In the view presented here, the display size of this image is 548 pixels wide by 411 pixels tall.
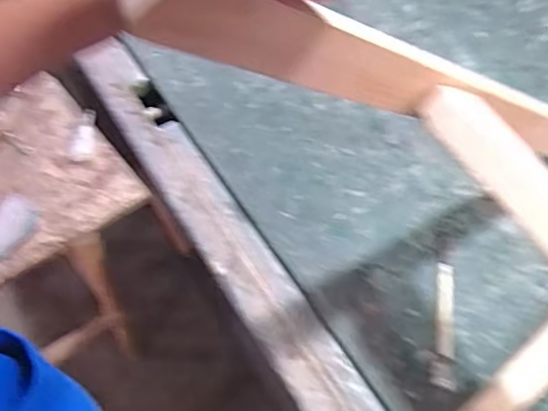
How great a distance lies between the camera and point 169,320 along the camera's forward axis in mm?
1369

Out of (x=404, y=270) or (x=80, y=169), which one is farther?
(x=80, y=169)

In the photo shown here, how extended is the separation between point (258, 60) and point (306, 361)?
0.366 m

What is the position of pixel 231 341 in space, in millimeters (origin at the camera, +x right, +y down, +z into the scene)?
(-98, 311, 1286)

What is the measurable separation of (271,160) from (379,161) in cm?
15.5

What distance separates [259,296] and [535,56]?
0.662m

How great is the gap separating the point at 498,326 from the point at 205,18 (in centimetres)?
50.6

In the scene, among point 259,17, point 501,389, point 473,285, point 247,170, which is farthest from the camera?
point 247,170

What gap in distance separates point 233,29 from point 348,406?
42.5cm

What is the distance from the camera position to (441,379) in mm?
627

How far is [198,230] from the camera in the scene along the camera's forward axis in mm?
737

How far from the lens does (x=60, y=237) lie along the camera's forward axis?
29.57 inches

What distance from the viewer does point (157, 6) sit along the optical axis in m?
0.363

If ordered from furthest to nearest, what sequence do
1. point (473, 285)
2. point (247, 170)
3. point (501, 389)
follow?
1. point (247, 170)
2. point (473, 285)
3. point (501, 389)

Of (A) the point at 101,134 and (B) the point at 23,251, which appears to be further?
(A) the point at 101,134

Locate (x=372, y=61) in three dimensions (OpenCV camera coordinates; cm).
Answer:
(8.4, -12.3, 48.0)

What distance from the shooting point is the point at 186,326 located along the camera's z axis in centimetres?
134.1

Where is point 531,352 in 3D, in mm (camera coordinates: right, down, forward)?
(287, 164, 625)

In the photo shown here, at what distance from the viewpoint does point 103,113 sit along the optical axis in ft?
2.809

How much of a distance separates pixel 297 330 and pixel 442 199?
27.8 cm

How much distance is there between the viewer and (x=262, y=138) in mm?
826

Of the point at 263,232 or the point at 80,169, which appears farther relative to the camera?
the point at 80,169

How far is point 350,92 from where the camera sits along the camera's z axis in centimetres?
49.2
